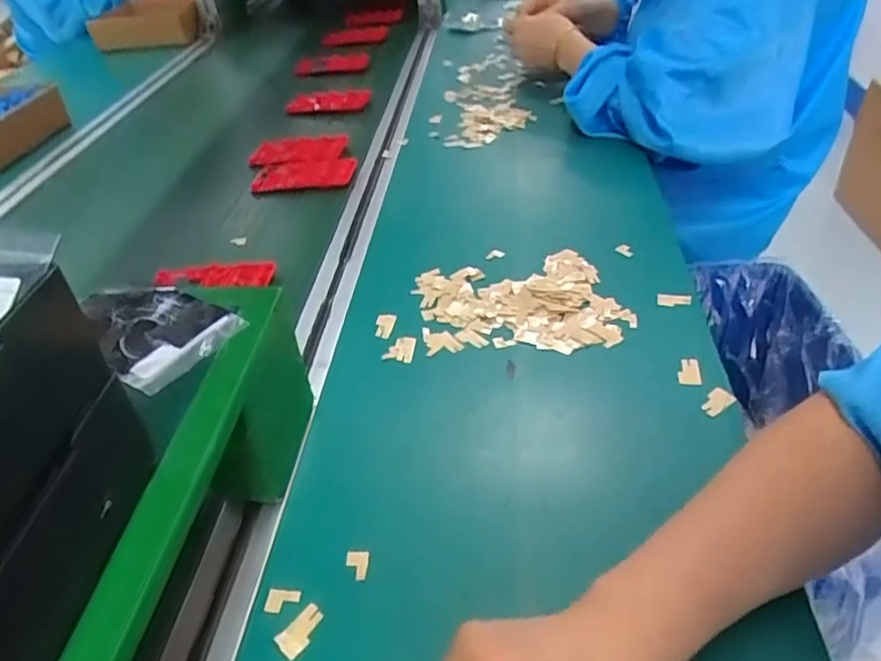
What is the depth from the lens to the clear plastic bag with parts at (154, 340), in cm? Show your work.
Edge pixels: (90, 318), (244, 319)
True size parallel to the image plane ≈ 9.3 cm
Apparent size = √((244 − 90)² + (319 − 318)²) = 154 px
Focal length ≈ 630 px
Distance from the camera = focal length × true size / apparent size = 630 × 9.3 / 154 = 38.0 cm
